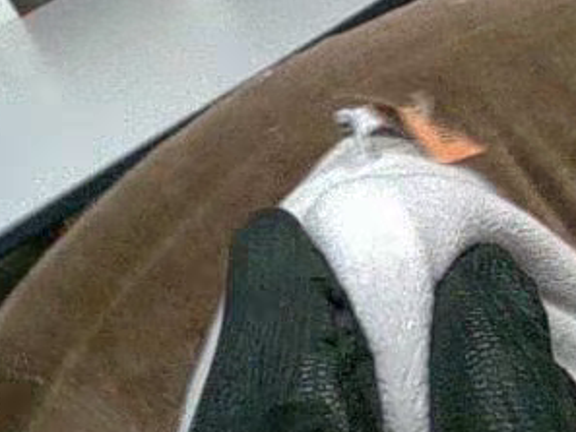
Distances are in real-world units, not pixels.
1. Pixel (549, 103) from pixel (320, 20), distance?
8.2 inches
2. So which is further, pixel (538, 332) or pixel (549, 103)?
pixel (549, 103)
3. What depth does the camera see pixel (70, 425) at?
16.8 inches
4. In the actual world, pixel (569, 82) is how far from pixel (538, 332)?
19.3 inches
